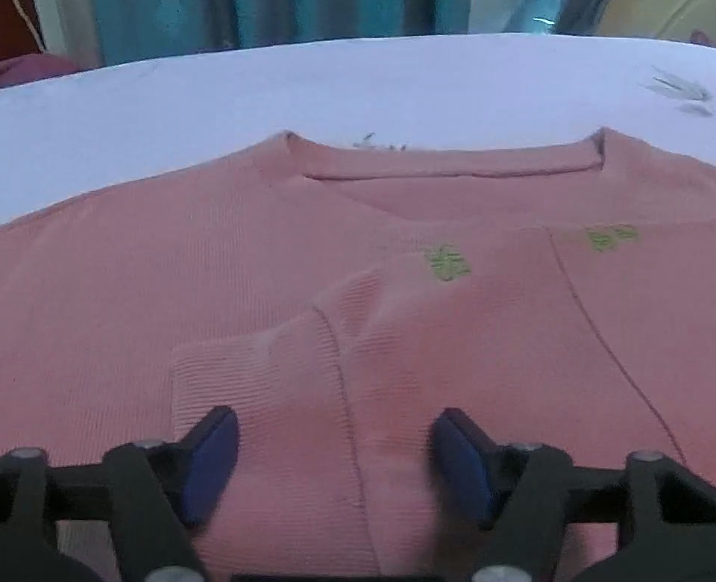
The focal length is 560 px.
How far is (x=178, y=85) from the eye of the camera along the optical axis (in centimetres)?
34.1

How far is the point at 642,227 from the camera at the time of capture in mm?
224

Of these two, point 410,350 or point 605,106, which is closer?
point 410,350

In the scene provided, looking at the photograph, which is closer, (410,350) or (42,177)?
(410,350)

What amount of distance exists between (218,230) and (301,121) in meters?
0.105

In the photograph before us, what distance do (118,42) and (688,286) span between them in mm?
1221

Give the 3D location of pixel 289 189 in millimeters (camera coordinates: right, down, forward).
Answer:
(-30, -45, 242)

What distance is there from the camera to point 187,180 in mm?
248

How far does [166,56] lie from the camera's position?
109.2cm

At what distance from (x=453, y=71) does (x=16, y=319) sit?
11.65 inches

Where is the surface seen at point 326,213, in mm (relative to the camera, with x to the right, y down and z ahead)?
(-13, -32, 228)

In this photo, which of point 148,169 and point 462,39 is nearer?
point 148,169

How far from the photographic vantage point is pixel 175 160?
268mm

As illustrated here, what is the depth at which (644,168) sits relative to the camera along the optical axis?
0.260m

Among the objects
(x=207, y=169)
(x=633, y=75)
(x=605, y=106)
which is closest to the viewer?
(x=207, y=169)

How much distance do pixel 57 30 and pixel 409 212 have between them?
49.05 inches

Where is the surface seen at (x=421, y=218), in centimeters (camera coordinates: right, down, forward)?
(2.6, -2.9, 22.7)

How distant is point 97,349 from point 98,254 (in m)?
0.054

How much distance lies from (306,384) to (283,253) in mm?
63

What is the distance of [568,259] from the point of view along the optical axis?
206 mm

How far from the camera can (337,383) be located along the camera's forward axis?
0.165 m

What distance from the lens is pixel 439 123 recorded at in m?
0.292

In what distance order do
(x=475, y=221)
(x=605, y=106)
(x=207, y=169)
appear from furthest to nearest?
(x=605, y=106) > (x=207, y=169) > (x=475, y=221)
